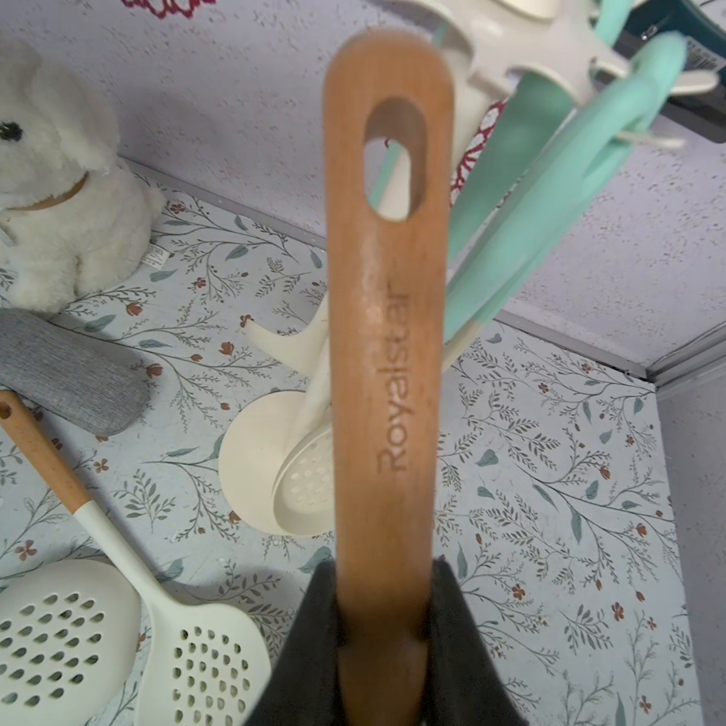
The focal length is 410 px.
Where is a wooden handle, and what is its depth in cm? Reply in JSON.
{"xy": [389, 79], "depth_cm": 5.9}
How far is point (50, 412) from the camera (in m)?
0.39
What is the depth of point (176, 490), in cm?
38.9
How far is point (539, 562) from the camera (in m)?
0.46
